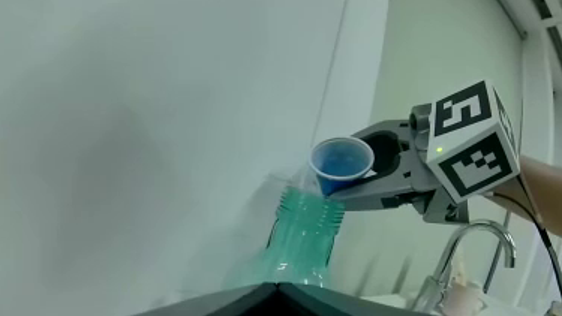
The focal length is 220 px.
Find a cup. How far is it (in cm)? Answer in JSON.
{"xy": [342, 163], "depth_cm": 27.6}
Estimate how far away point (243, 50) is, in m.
0.296
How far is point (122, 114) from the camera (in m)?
0.257
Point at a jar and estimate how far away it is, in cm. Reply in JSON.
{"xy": [301, 231], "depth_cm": 19.0}
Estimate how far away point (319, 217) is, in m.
0.193
